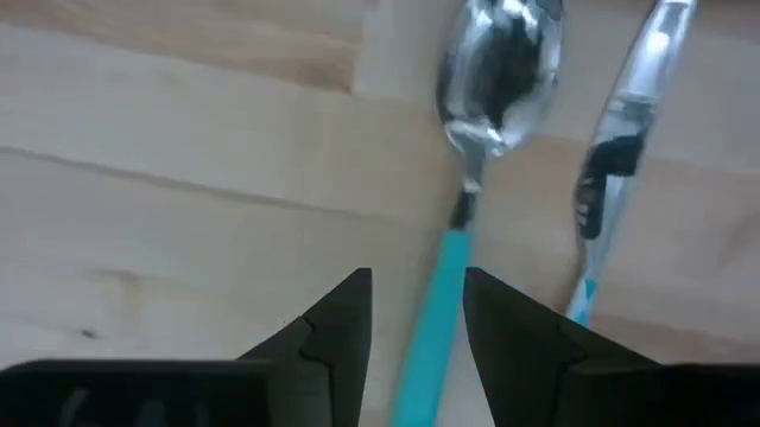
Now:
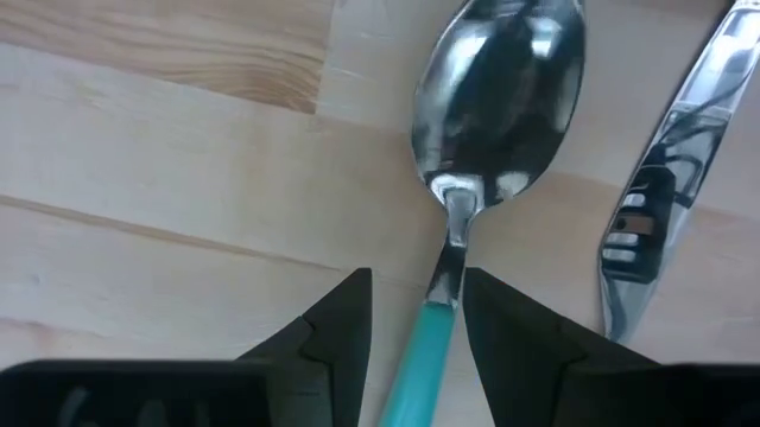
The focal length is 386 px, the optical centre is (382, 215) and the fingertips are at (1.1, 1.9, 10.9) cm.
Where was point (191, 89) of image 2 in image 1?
[255, 75]
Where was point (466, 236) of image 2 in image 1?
[479, 179]
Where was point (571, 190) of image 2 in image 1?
[551, 146]
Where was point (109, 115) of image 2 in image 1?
[188, 96]
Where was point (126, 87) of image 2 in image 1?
[202, 74]
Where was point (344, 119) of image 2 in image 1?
[377, 95]
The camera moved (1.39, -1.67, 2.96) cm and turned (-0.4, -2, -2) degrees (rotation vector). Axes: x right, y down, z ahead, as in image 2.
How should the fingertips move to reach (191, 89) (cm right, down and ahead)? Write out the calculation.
Match in image 1: (255, 75)
Lens distortion: small
Corrected for the turn = (255, 75) rotated by (0.4, 2, 2) degrees = (274, 69)
Parallax in x = 274 - 191 = 83 px
Pixels from centre = 274 - 382 = -108 px
Depth = (focal length * move right - pixels from centre * move ahead) / parallax = (386 * 1.39 - (-108) * 2.96) / 83 = (536.54 - (-319.68)) / 83 = 856.22 / 83 = 10.3 cm
Right of the camera = (x - centre x) * depth / focal length = (191 - 382) * 10.3 / 386 = -5.1 cm
Down from the camera = (y - centre y) * depth / focal length = (89 - 215) * 10.3 / 386 = -3.4 cm
From the fingertips = (right, down, depth) - fingertips = (-5.1, -3.4, 10.3) - (1.1, 1.9, 10.9) = (-6.2, -5.3, -0.6) cm
Between the fingers? no
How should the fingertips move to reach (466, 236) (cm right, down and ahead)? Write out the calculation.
Match in image 1: (479, 179)
Lens distortion: small
Corrected for the turn = (479, 179) rotated by (0.4, 2, 2) degrees = (495, 180)
Parallax in y = 180 - 236 = -56 px
Pixels from centre = 180 - 215 = -35 px
Depth = (focal length * move down - pixels from centre * move ahead) / parallax = (386 * (-1.67) - (-35) * 2.96) / (-56) = (-644.62 - (-103.6)) / (-56) = -541.02 / (-56) = 9.7 cm
Right of the camera = (x - centre x) * depth / focal length = (466 - 382) * 9.7 / 386 = 2.1 cm
Down from the camera = (y - centre y) * depth / focal length = (236 - 215) * 9.7 / 386 = 0.5 cm
From the fingertips = (right, down, depth) - fingertips = (2.1, 0.5, 9.7) - (1.1, 1.9, 10.9) = (1.0, -1.4, -1.2) cm
Between the fingers? maybe
